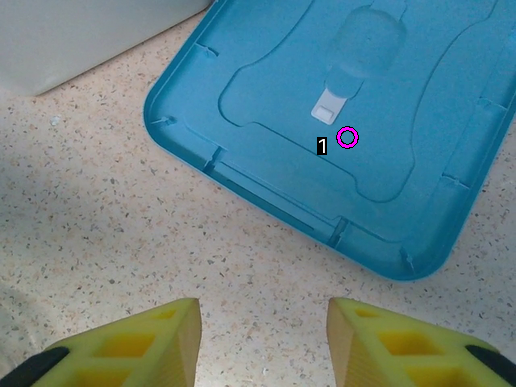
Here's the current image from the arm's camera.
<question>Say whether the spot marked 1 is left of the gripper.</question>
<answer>No</answer>
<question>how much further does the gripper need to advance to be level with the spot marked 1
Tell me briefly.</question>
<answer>Still 169mm.</answer>
